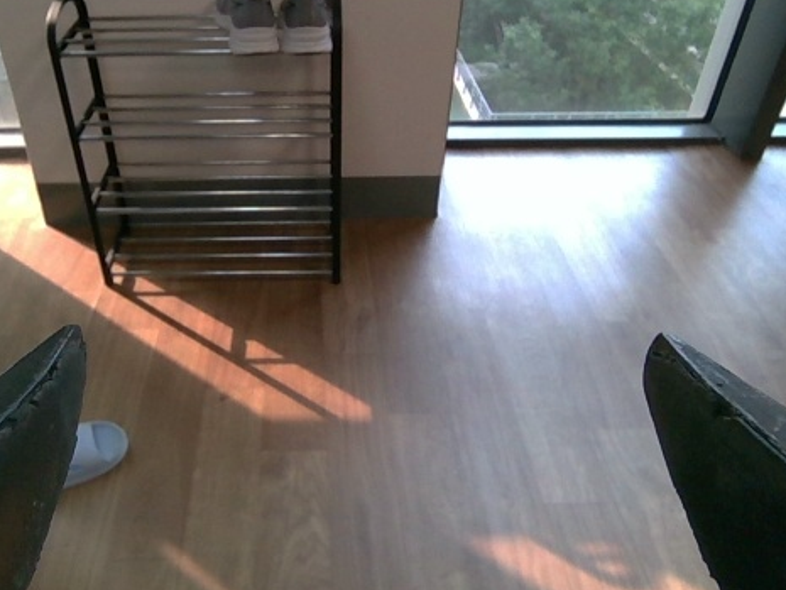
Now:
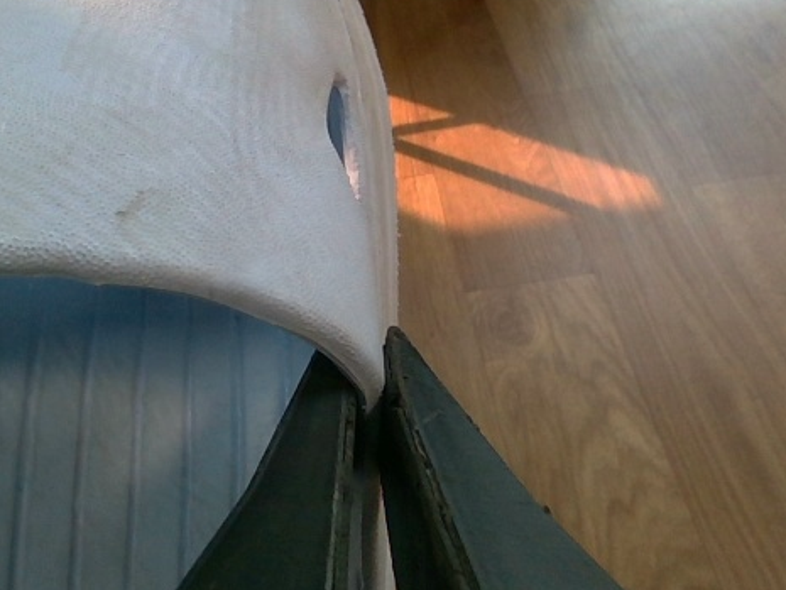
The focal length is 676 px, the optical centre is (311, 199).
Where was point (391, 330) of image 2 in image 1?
on the gripper
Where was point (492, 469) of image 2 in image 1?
on the gripper
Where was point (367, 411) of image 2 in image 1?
on the gripper
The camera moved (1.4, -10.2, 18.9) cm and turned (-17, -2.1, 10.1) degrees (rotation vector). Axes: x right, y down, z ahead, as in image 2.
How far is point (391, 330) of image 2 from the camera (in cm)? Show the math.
Same point in image 1: it moves with the camera, so can't triangulate
Depth ~ 8.9 cm
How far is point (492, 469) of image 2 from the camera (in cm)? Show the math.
Same point in image 1: it moves with the camera, so can't triangulate
Depth ~ 7.0 cm
